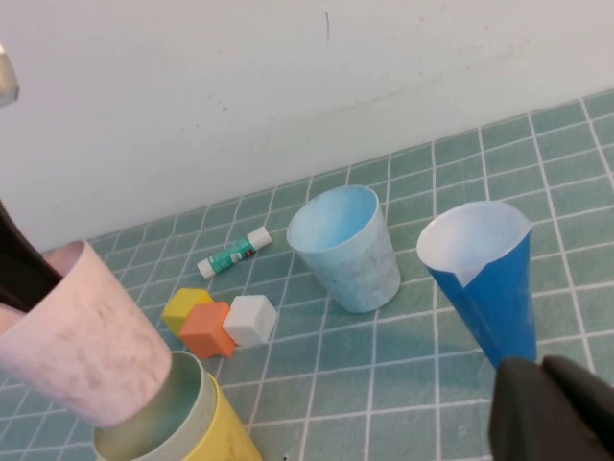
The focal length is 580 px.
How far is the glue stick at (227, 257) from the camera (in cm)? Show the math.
Physical size: about 8.7 cm
Opposite edges: (200, 273), (268, 234)
Size in pixels = sqrt((268 - 200)^2 + (273 - 234)^2) = 78 px
Depth = focal length * physical size / size in pixels = 580 * 8.7 / 78 = 64.7 cm
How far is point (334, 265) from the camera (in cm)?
44.7
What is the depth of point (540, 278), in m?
0.444
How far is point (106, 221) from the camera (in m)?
0.822
